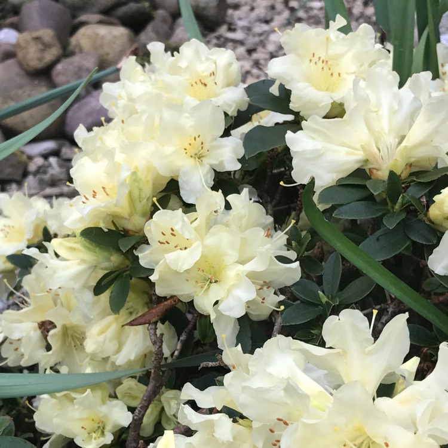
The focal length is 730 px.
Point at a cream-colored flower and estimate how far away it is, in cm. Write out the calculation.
Position in the image: (324, 66)
Edge pixels: (273, 92), (374, 37)
Apparent size = √((374 - 273)² + (92 - 37)²) = 115 px
Real size ≈ 4.6 cm
Depth = focal length × real size / apparent size = 730 × 4.6 / 115 = 29.2 cm
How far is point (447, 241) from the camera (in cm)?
23.9
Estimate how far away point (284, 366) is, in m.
0.22
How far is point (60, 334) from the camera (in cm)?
30.1
